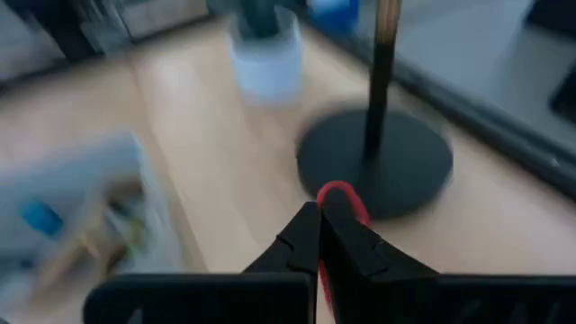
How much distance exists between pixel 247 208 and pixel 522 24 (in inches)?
103.07

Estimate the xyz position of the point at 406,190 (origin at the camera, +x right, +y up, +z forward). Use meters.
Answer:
(0.100, -0.023, 0.247)

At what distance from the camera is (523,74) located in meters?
1.680

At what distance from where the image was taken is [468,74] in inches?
68.06

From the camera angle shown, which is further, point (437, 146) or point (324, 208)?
point (437, 146)

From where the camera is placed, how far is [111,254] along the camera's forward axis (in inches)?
8.65

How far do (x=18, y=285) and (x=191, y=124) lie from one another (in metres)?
0.223

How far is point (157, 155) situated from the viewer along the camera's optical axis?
13.33 inches

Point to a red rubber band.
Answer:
[340,193]

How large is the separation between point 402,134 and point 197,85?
0.965 feet

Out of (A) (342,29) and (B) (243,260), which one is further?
(A) (342,29)

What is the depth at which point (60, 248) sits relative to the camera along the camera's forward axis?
0.717 ft

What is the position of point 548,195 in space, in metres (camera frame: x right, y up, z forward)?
(0.233, -0.029, 0.259)

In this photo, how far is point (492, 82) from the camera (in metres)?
1.662

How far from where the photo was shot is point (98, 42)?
50.5 centimetres

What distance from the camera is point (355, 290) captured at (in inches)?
2.61

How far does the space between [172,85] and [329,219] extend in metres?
0.411

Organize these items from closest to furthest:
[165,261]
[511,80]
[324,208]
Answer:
[324,208]
[165,261]
[511,80]
